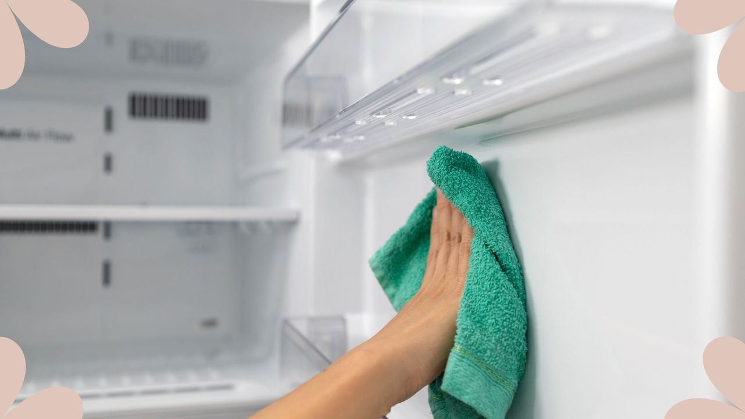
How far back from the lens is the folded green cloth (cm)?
about 78 cm

